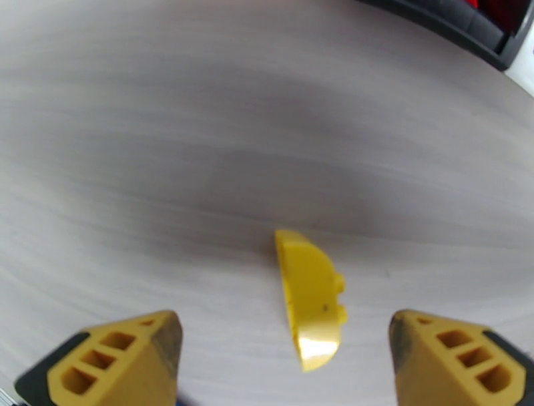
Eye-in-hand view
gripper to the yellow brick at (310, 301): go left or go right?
Right.
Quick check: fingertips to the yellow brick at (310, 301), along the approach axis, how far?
Approximately 16 mm.
